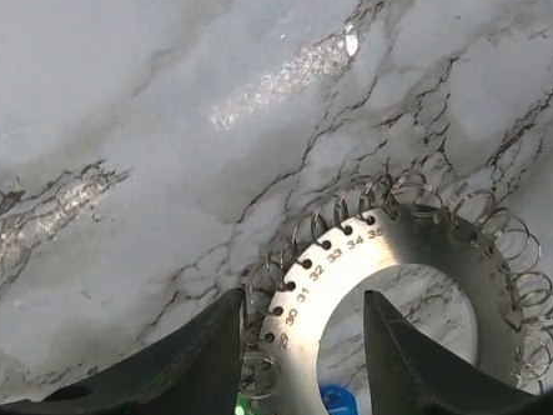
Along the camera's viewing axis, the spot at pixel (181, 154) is 0.195 metres out.
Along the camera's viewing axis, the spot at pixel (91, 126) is 0.188 metres out.
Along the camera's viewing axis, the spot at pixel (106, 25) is 0.187 metres out.
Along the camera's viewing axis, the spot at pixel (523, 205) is 0.233 metres out.
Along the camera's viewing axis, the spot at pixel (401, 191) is 0.217 metres out.
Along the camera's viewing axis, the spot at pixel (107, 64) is 0.188 metres out.
